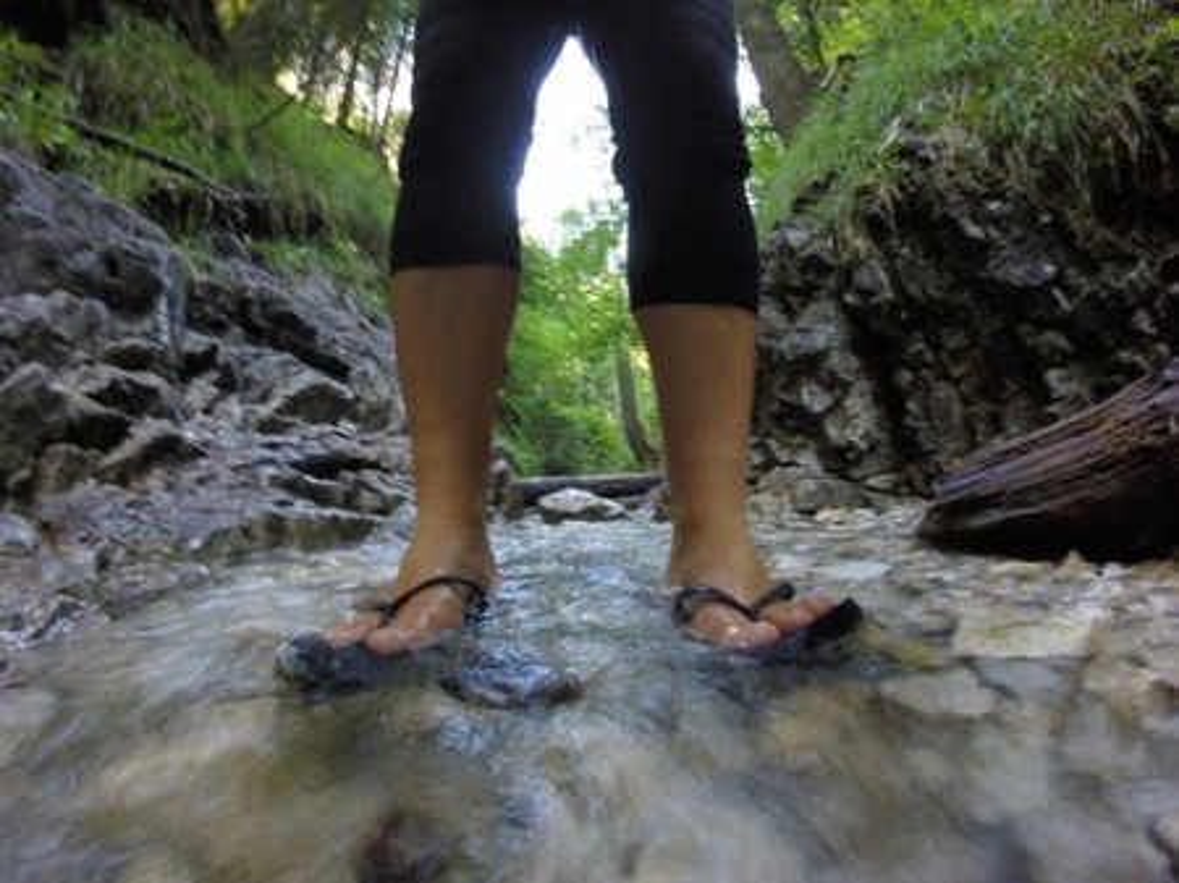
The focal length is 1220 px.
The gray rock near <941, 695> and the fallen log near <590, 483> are 244 cm apart.
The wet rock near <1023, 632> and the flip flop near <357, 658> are 49 cm apart.
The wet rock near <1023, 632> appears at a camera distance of 92 cm.
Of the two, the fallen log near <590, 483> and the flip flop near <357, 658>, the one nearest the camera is the flip flop.
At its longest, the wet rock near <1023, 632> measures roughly 10 cm.
